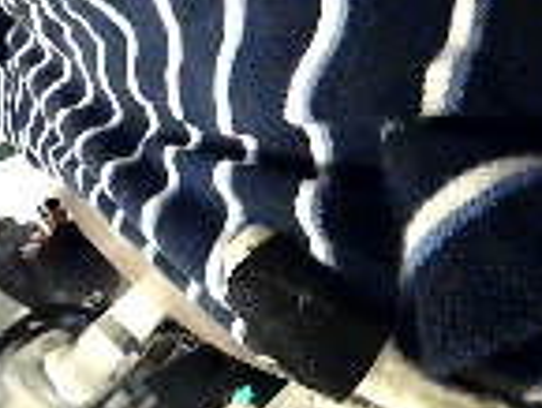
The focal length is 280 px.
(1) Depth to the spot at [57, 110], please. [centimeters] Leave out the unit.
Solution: 11.7
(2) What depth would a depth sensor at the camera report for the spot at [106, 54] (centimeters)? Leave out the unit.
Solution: 11.0
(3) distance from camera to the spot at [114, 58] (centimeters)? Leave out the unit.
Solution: 10.9
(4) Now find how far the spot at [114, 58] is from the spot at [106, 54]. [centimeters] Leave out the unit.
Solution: 0.6
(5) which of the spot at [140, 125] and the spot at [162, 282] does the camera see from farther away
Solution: spot at [162, 282]
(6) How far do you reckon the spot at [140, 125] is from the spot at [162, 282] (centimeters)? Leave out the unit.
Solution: 27.2
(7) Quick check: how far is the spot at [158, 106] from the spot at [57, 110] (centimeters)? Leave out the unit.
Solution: 6.1
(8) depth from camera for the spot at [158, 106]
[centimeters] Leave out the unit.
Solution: 11.0
